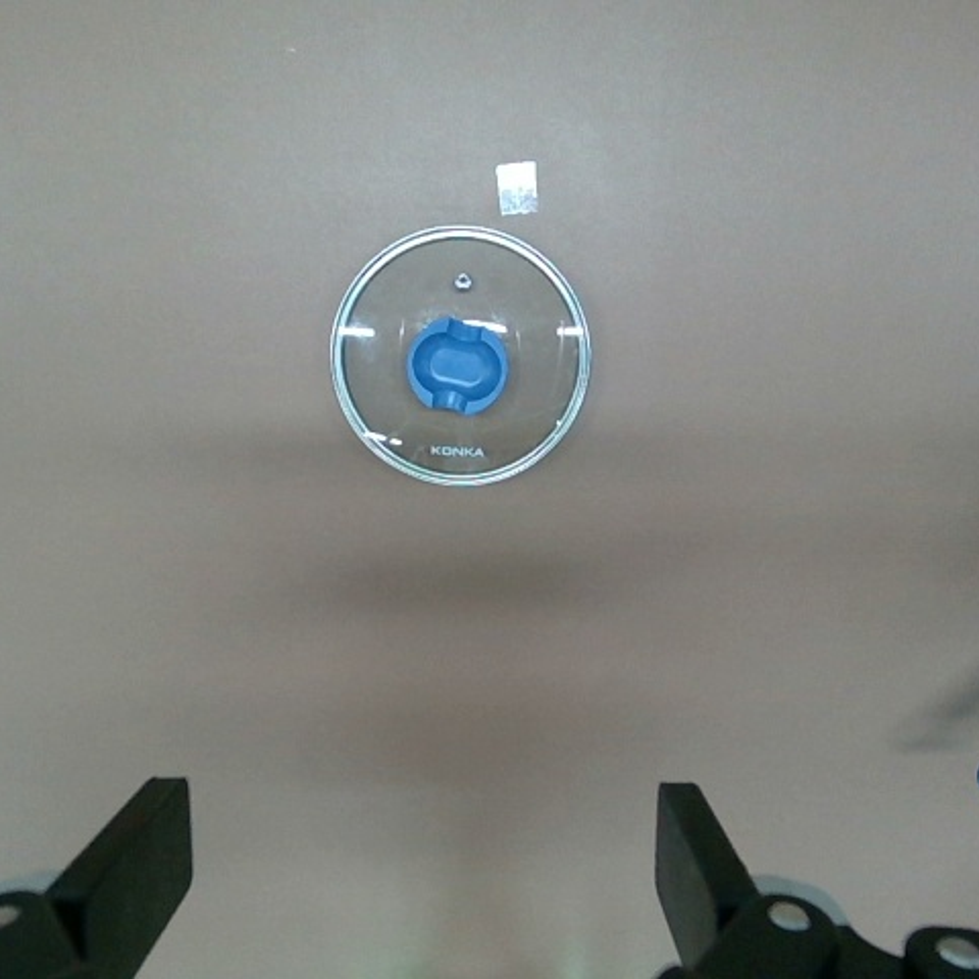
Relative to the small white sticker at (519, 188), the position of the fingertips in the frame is lower.
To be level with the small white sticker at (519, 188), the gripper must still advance 35.6 centimeters.
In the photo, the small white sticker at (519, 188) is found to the right of the gripper.
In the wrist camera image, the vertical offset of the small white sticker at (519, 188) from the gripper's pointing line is 22.8 centimeters up.
